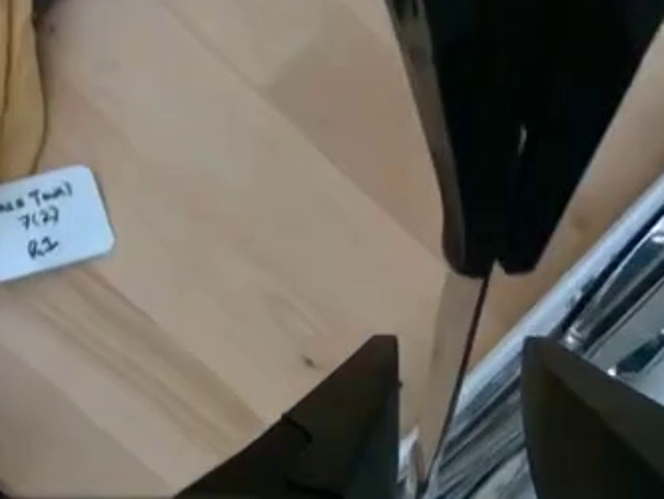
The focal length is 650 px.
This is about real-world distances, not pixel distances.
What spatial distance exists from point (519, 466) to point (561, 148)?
18.1cm

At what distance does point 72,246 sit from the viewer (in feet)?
0.860

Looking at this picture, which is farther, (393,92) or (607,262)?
(393,92)

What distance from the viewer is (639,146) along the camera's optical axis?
0.243 meters

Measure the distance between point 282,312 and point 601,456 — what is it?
0.643ft

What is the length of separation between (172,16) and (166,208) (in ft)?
0.240

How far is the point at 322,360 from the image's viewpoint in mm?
260

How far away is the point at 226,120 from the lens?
0.258 meters

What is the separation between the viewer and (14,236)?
0.261 meters

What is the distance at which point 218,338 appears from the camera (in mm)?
264

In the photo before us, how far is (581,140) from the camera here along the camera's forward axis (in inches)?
3.33

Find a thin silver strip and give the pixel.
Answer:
[453,346]

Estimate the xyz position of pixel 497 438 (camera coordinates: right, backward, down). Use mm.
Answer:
(61, -232, 69)

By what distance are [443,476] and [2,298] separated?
0.604ft

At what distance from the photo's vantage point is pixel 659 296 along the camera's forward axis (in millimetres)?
222

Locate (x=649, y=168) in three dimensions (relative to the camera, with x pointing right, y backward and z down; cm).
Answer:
(12.5, -24.3, -3.2)

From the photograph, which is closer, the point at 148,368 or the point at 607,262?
the point at 607,262

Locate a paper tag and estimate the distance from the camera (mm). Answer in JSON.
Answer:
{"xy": [36, 224], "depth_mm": 261}
